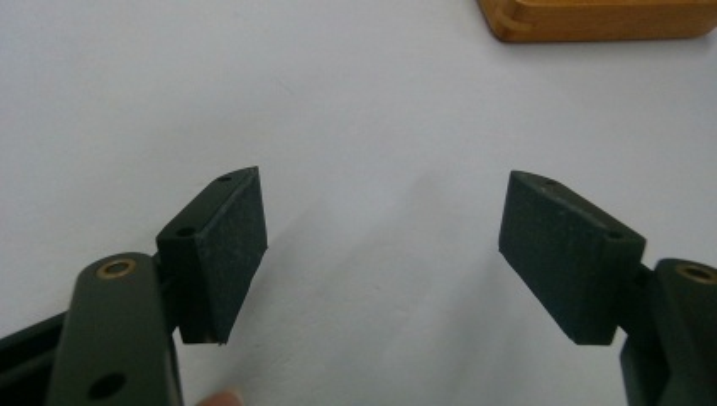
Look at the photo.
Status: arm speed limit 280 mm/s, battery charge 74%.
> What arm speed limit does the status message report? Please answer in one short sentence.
The reported arm speed limit is 280 mm/s.
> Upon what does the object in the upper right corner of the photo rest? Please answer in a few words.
On a white surface.
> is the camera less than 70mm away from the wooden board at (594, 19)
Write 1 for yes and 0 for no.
0
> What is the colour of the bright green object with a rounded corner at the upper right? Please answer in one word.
Brown.
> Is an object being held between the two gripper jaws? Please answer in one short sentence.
No, there is nothing held between the gripper jaws.
